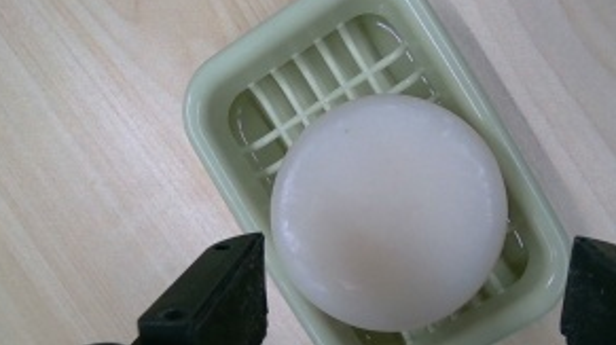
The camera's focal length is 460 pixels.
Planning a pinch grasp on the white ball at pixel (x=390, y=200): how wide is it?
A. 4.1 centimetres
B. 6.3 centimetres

B.

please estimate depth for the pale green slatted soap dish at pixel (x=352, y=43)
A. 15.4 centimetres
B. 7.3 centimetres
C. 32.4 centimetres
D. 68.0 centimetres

A.

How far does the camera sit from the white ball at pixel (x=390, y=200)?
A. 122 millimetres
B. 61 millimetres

A.

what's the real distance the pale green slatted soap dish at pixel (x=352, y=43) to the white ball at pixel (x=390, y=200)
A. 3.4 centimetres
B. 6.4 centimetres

B.

